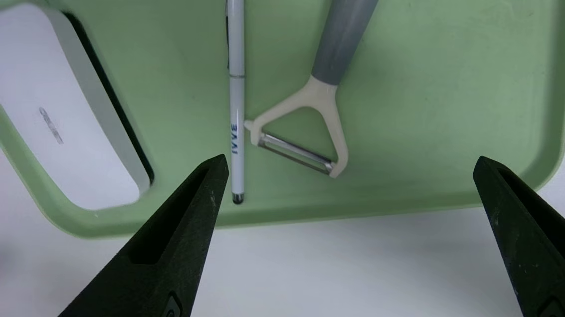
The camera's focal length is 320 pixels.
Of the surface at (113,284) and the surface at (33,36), the surface at (113,284) is higher.
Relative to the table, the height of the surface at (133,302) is one hundred sixty-five millimetres.
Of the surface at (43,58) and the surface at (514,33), the surface at (43,58) is higher.
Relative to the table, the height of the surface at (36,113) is thirty-two millimetres.
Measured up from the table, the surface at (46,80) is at thirty-one millimetres.
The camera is two hundred six millimetres above the table.
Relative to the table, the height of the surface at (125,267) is one hundred fifty-seven millimetres.
